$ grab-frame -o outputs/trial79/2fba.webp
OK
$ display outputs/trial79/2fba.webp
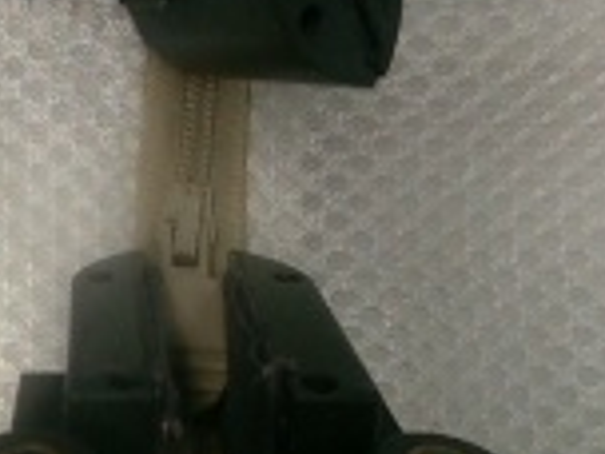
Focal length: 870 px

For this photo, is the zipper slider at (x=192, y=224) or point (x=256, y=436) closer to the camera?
point (x=256, y=436)
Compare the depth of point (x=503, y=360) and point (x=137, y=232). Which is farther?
point (x=503, y=360)
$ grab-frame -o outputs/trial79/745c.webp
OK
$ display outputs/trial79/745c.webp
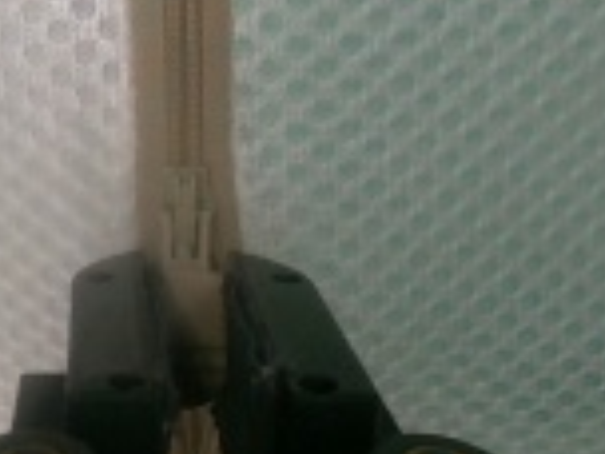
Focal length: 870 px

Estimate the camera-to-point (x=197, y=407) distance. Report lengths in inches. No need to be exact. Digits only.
4
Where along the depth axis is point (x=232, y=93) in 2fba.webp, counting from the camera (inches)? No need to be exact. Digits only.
4
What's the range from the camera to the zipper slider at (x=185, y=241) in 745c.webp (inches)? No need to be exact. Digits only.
4
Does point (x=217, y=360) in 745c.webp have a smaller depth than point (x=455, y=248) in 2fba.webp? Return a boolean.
true
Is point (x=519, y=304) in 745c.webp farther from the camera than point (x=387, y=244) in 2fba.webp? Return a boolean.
true
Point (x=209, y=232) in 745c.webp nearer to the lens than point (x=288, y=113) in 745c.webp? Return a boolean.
true
